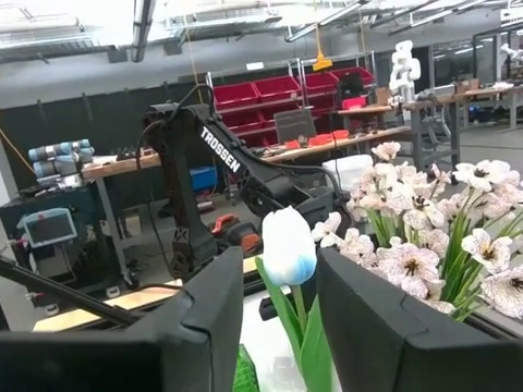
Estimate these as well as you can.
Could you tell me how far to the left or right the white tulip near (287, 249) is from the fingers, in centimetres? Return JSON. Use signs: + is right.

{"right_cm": 1.2}

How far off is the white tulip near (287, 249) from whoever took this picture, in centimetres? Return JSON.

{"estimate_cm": 20.3}

